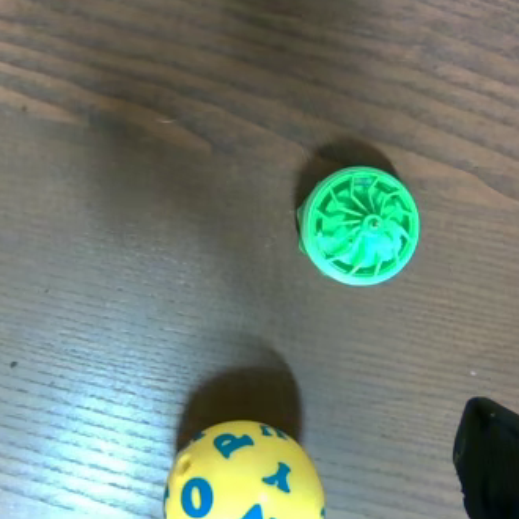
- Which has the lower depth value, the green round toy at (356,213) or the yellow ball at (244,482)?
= yellow ball
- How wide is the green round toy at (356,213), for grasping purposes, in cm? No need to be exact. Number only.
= 5
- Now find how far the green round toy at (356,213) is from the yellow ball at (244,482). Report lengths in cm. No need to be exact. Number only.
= 12
